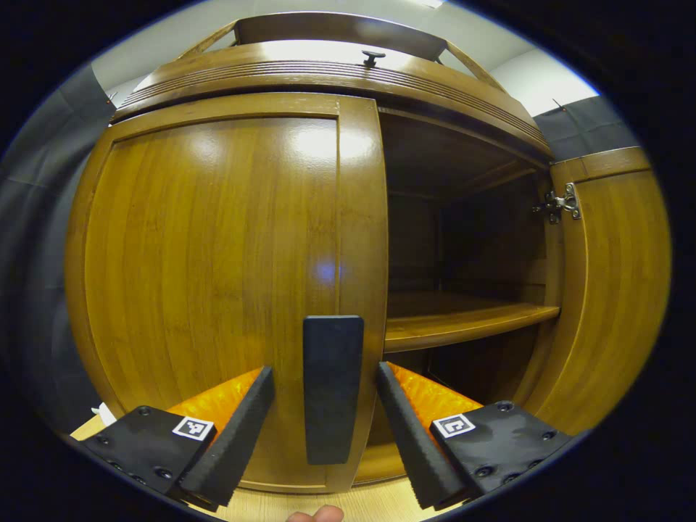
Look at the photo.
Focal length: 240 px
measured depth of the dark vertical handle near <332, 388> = 0.119 m
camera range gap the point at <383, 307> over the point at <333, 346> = 0.023 m
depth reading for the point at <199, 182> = 0.121 m
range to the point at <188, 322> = 0.117 m
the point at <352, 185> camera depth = 0.142 m
